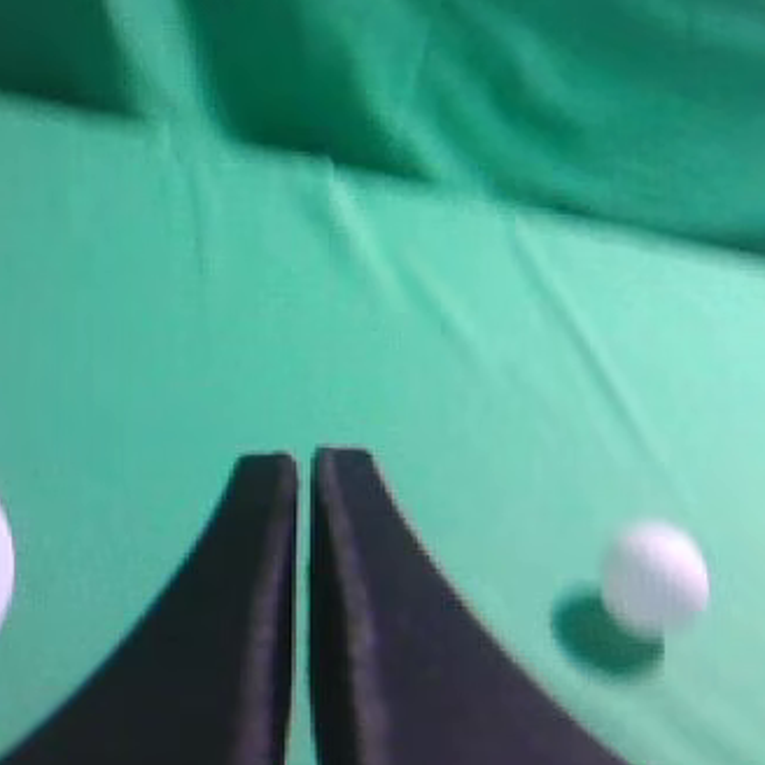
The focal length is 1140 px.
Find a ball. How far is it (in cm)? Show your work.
Location: (656, 584)
Endpoints: (603, 593), (706, 562)
Size in pixels = √((706 - 603)² + (593 - 562)²) = 108 px
Real size ≈ 3.9 cm
Depth = focal length × real size / size in pixels = 1140 × 3.9 / 108 = 41.2 cm
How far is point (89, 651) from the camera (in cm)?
35.6
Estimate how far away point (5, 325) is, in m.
0.496
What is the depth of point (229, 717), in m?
0.071
